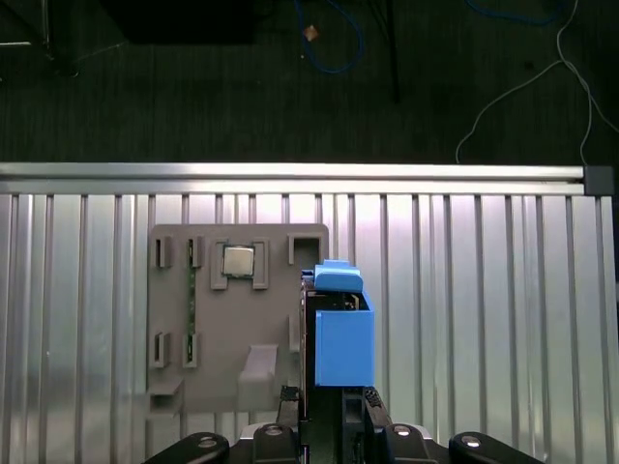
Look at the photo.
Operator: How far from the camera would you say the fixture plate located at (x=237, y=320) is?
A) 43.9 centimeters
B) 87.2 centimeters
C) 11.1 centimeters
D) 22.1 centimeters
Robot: A
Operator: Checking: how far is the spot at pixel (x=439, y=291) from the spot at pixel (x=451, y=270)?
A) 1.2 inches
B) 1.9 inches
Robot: A
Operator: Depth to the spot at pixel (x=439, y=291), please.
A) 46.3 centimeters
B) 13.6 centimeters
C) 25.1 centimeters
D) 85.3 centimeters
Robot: A
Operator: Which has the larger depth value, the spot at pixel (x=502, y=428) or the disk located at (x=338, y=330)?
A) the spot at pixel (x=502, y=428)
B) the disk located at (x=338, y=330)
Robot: A
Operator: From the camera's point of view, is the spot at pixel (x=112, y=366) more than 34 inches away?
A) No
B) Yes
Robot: A
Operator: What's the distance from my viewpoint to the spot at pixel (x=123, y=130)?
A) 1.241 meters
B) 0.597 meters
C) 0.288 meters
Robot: A
